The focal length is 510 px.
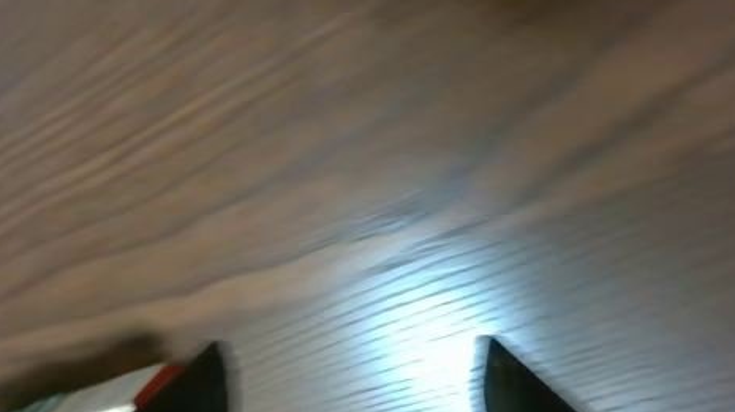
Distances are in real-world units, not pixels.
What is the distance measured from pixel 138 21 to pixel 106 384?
0.163 metres

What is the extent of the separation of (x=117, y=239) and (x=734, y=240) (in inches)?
8.94

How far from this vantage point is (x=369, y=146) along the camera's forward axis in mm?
180

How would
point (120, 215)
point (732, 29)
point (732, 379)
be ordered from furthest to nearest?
point (120, 215)
point (732, 379)
point (732, 29)

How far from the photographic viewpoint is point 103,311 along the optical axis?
22.6cm

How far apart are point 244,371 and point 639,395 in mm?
154

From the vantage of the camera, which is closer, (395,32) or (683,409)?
(395,32)

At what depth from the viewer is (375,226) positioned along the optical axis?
18.9 centimetres

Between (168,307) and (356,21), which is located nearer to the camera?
(356,21)

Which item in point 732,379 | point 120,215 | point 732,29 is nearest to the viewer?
point 732,29

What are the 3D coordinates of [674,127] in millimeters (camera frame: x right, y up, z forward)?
(94, 24, 160)

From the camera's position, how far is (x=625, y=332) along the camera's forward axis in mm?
183

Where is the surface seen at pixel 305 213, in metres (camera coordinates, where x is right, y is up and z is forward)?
(-0.023, -0.003, 0.193)

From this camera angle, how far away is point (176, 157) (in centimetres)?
19.6

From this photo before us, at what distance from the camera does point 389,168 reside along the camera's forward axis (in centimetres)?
18.1

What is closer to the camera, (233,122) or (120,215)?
(233,122)

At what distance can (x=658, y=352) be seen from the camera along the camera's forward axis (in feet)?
0.600

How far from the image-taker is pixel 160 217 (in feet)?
0.673

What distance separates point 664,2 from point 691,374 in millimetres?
125

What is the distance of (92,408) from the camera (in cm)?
21.2

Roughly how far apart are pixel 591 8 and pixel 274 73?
10.4cm

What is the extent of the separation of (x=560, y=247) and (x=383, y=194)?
0.207 ft

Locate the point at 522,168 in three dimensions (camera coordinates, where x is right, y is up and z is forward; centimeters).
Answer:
(5.1, 1.3, 17.2)
